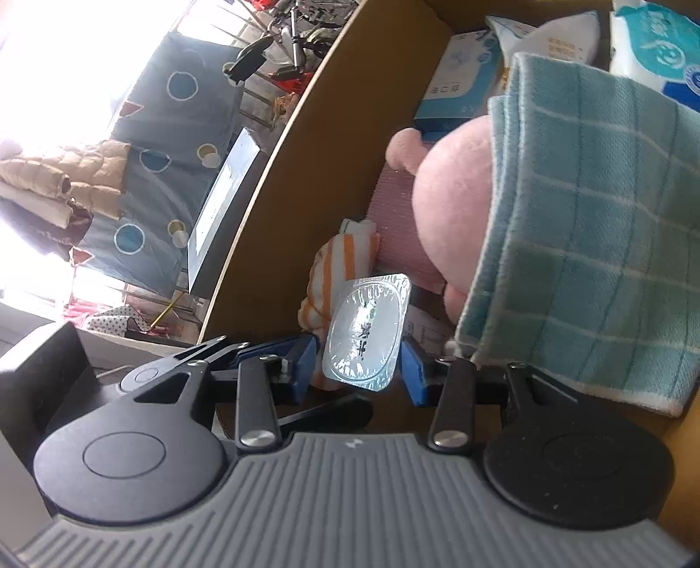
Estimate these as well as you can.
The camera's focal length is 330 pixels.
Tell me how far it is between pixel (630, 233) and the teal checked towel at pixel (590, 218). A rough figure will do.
2 centimeters
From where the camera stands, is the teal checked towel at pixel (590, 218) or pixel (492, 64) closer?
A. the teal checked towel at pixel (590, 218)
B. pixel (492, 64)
A
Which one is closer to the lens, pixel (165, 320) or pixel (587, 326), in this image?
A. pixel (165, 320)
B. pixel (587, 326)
B
